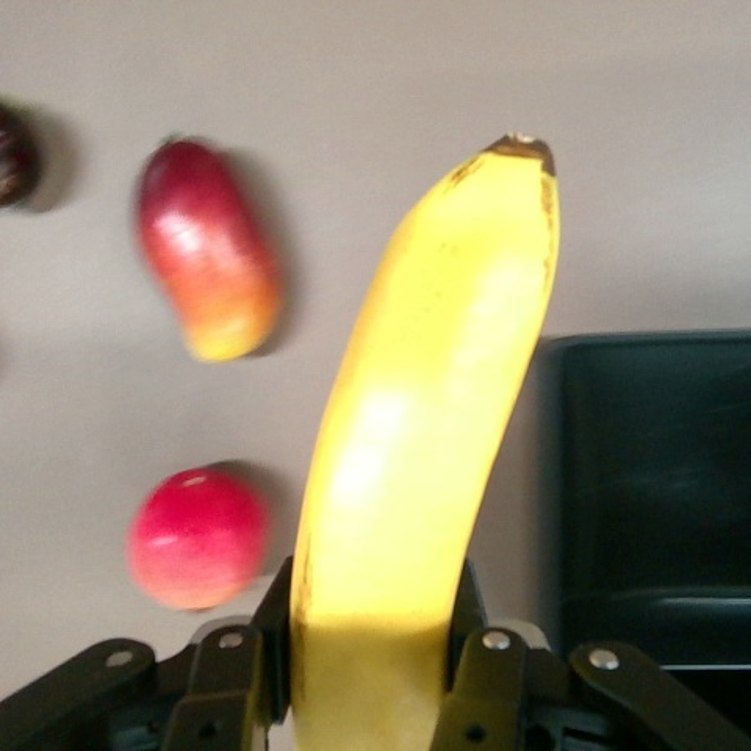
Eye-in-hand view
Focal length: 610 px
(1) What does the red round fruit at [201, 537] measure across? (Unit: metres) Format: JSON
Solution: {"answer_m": 0.077}
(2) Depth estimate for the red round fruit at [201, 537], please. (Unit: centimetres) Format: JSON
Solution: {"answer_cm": 33.0}
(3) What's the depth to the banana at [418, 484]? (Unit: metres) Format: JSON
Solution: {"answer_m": 0.118}
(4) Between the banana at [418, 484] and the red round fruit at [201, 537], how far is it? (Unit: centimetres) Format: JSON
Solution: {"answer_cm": 25.1}
